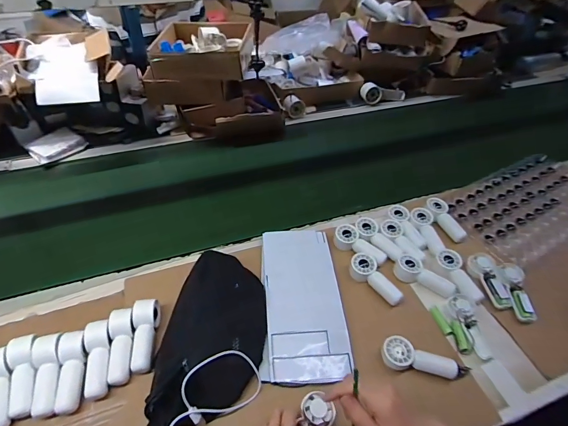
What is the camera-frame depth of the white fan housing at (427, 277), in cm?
65.4
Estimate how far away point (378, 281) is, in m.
0.618
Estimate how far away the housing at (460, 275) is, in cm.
65.4
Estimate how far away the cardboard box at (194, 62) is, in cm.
94.7
